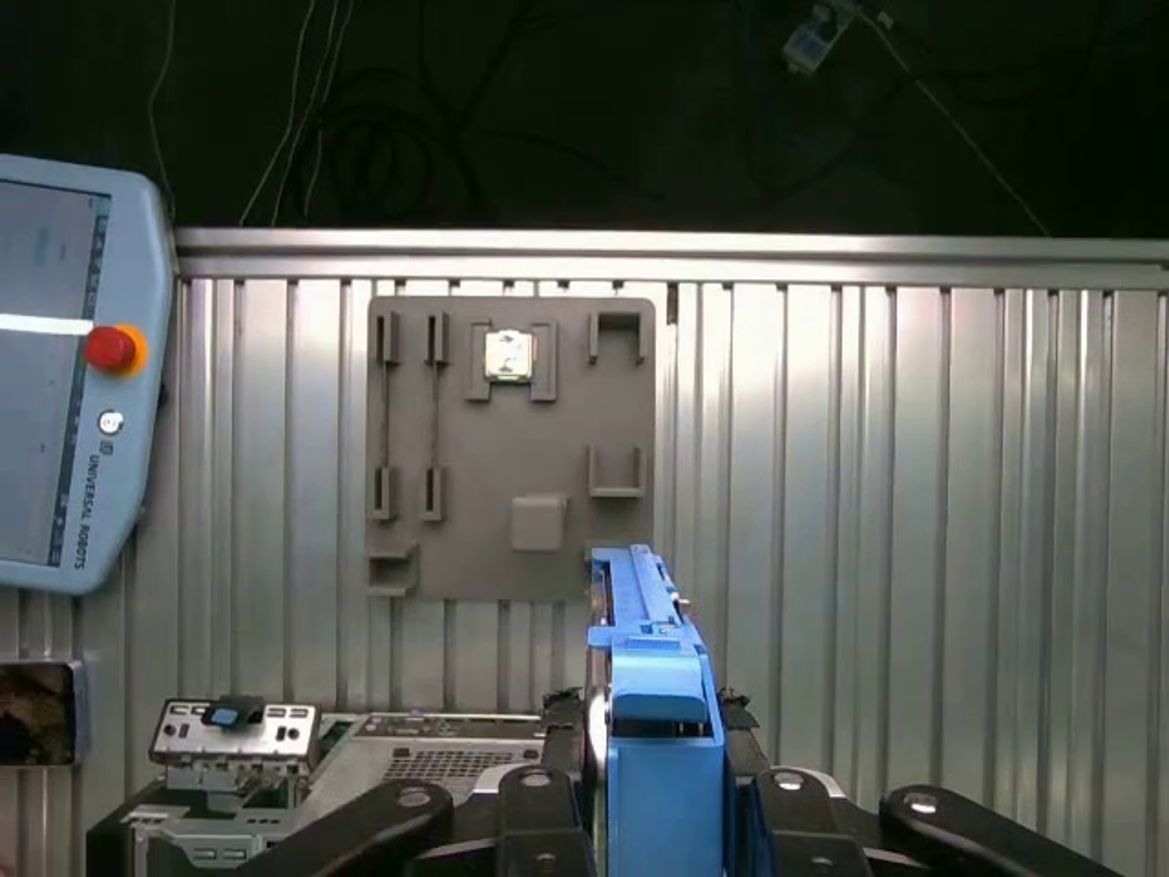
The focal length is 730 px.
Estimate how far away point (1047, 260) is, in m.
0.526
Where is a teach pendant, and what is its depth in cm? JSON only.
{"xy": [55, 366], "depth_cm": 49.9}
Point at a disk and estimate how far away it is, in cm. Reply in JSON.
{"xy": [649, 702], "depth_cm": 13.5}
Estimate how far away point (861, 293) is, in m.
0.529
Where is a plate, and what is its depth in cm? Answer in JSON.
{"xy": [514, 448], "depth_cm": 52.2}
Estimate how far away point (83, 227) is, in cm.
49.6
